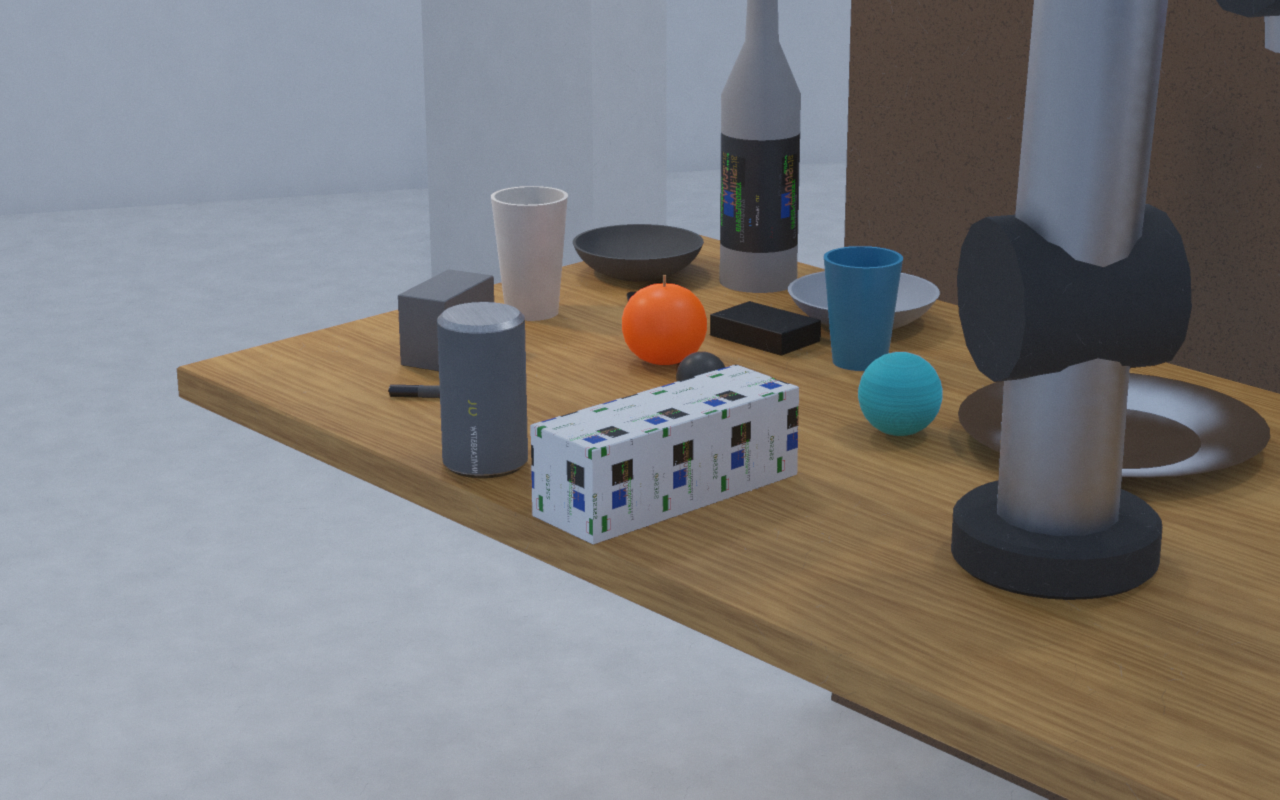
So is the cup located at <861, 303> further from the camera than 1.1 m, would you say?
=> Yes.
Kindly provide the distance between the ball located at <900, 393> and the cup located at <861, 303>. (Unit: meters) Leave out the unit.
=> 0.18
Answer this for the image: point <279, 763> closer to the camera than the bowl located at <638, 250>?
=> No.
Distance of the bowl located at <638, 250> relative to point <1180, 325>? (Unit: meters) Leave out the unit.
=> 0.87
Check the photo: how much farther is point <425, 366> than point <1066, 544>? (Unit: meters) Leave out the unit.
=> 0.45
Give me the range from the camera to the ball located at <900, 393>. (Unit: meters) Leave out the unit.
=> 1.70
Point <471, 388> closer than point <174, 370>?
=> Yes.
